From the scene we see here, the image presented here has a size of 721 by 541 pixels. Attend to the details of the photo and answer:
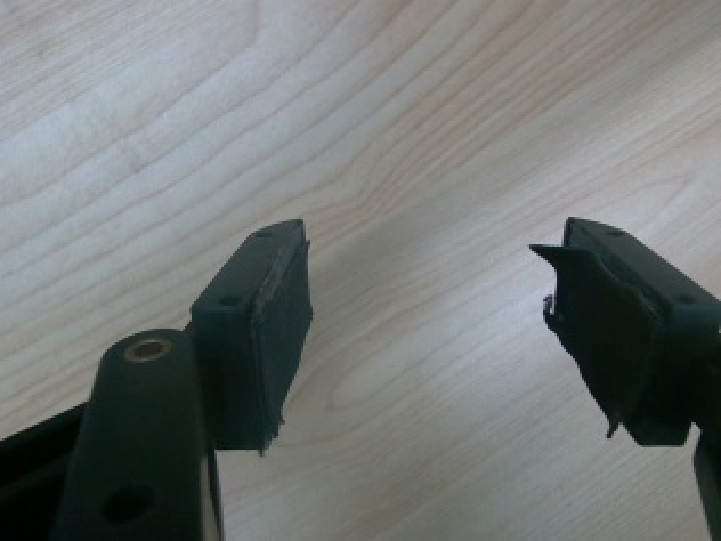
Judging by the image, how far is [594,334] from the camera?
0.092 m

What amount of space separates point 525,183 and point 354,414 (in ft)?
0.330

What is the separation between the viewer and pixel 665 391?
7.6 cm

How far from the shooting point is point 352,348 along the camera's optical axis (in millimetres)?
171

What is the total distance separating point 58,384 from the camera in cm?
17.0

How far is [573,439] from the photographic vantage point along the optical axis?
17.1 centimetres

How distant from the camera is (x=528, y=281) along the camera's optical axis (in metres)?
0.172

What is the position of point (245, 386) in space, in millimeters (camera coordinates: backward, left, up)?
(-83, 19, -19)

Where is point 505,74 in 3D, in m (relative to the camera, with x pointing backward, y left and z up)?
(-0.171, -0.052, 0.070)

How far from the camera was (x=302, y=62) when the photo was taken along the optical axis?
17.1cm

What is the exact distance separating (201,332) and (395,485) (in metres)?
0.117

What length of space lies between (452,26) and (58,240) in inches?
5.97

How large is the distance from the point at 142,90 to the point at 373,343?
115mm

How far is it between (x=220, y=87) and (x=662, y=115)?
158 mm

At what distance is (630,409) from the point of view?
0.263ft

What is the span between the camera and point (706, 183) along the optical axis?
6.78 inches

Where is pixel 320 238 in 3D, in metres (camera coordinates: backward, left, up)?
(-0.171, 0.013, 0.011)

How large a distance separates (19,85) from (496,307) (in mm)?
175
